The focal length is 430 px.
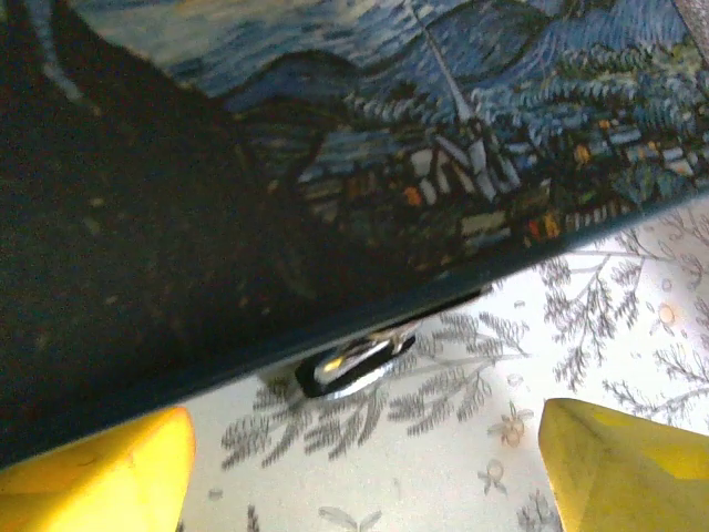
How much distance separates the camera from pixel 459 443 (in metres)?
0.138

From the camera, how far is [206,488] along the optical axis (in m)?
0.111

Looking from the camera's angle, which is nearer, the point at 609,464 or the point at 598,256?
the point at 609,464

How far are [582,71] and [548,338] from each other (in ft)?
0.346

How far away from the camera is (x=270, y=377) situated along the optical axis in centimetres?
12.3

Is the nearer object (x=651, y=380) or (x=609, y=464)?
(x=609, y=464)

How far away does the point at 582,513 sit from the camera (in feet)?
0.256

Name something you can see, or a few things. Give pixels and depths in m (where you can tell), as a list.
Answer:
- worktop [464,444]: 0.138 m
- padlock [352,364]

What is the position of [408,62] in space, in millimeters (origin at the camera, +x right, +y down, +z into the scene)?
(8, -33, 69)

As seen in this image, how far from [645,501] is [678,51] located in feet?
0.300

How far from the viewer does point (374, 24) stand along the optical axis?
70mm

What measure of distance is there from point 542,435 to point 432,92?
2.96 inches

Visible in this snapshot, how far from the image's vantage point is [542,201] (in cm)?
6.9

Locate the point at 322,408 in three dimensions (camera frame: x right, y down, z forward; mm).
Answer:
(-10, 41, 126)

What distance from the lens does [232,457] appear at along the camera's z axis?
0.115m

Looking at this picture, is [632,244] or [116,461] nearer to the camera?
[116,461]

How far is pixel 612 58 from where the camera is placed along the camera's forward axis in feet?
0.280

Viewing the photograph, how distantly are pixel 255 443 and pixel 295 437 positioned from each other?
1.1 cm
